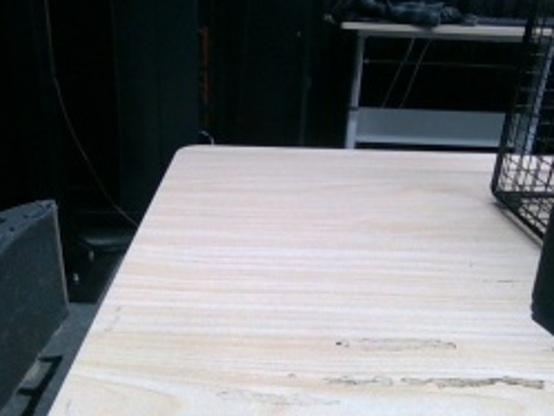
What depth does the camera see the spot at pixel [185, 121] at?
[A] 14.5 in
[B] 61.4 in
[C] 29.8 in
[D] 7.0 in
[B] 61.4 in
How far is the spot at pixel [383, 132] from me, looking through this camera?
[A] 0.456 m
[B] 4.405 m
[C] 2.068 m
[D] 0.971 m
[C] 2.068 m
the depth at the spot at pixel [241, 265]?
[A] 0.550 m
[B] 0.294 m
[B] 0.294 m
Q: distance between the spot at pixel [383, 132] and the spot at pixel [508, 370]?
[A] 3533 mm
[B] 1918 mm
[B] 1918 mm
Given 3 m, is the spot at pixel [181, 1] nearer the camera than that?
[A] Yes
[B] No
[A] Yes
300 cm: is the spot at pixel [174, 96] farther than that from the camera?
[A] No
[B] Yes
[A] No
